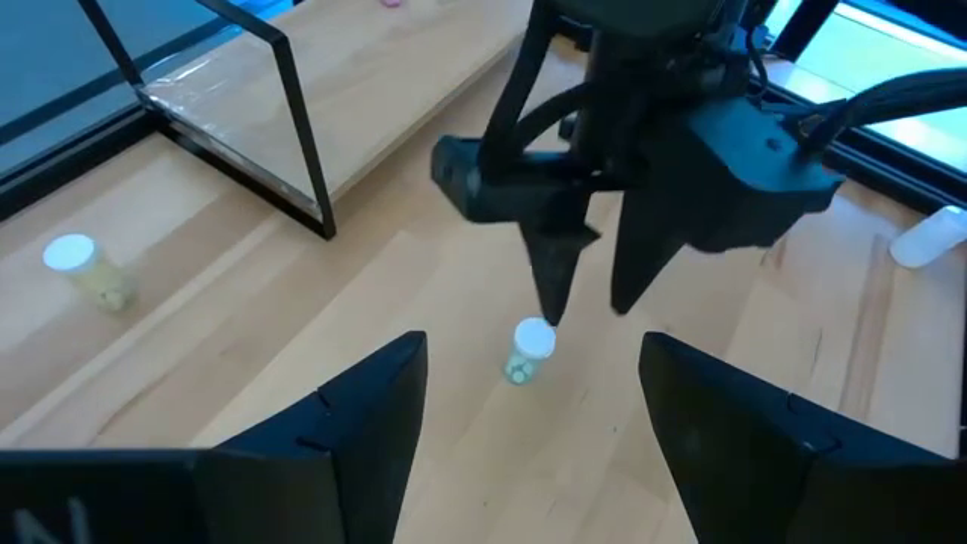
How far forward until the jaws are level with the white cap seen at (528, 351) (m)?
0.178 metres
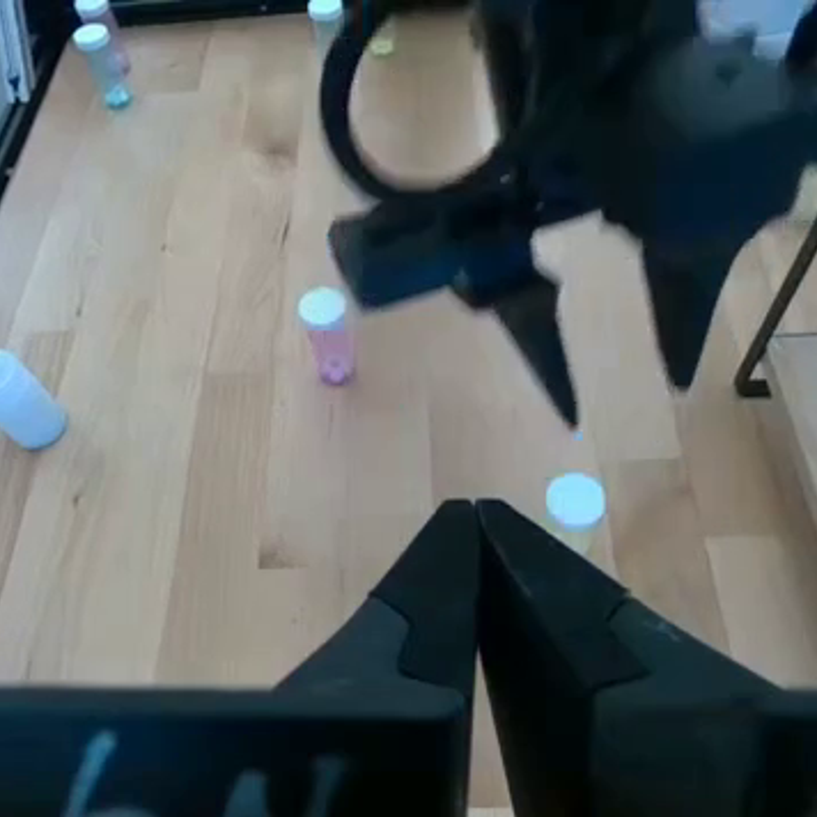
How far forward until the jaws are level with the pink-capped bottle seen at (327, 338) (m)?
0.311 metres
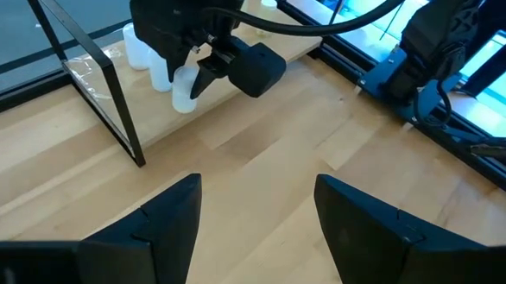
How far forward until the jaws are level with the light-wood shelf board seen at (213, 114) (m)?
0.341 metres
